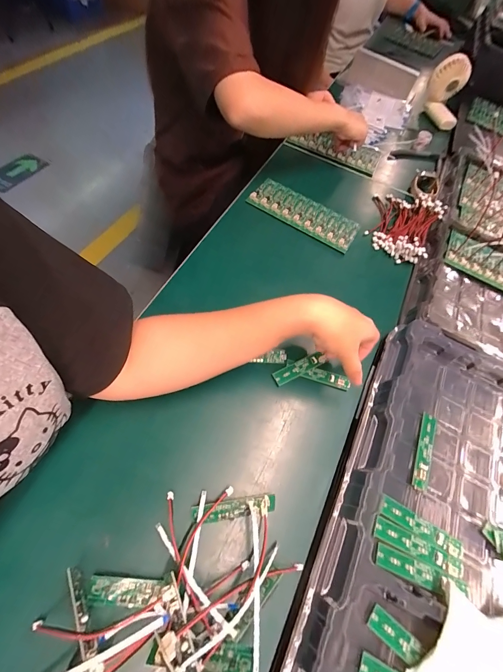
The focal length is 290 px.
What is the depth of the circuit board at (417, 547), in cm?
27.4
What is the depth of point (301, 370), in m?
0.37
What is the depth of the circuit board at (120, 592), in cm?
25.5
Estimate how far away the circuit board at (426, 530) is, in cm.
28.3
